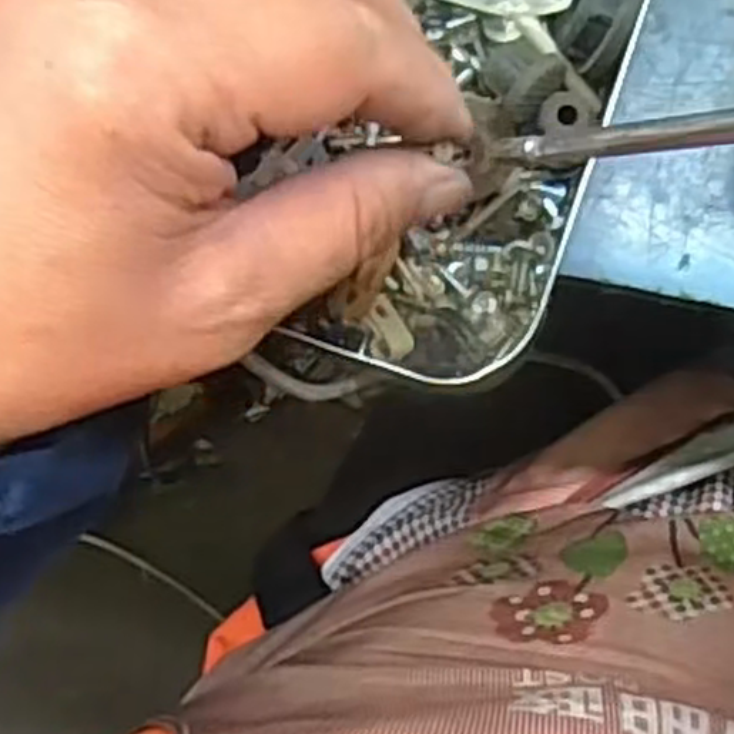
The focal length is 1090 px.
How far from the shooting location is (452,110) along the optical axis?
0.23 m

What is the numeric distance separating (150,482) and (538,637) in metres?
0.87

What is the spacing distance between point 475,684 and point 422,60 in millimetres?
163

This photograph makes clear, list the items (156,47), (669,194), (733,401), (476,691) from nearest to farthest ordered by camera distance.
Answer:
(156,47), (476,691), (669,194), (733,401)

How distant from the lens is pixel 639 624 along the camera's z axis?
315 millimetres

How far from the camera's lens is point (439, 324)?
12.13 inches

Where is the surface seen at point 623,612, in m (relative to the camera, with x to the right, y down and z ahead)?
(0.076, 0.072, 0.318)

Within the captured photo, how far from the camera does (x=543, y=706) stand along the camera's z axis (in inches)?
10.25

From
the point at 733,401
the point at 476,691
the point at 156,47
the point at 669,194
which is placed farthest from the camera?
the point at 733,401

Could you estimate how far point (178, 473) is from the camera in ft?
3.78

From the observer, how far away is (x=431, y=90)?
0.714 ft

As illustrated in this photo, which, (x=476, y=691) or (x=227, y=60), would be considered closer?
(x=227, y=60)

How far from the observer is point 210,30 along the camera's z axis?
184 millimetres

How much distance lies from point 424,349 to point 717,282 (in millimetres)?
86

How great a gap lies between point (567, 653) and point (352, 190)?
15.7cm

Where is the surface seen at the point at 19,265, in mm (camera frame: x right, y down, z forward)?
(-59, -18, 190)

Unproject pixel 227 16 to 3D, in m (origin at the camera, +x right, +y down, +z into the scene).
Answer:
(-0.024, -0.060, 0.187)

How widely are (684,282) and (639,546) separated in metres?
0.09

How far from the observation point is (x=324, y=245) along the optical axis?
22.1cm

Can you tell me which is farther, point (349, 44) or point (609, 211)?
point (609, 211)

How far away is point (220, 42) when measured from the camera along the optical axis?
0.604 ft

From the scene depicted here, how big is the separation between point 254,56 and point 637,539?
22.0cm

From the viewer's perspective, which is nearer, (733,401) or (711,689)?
(711,689)
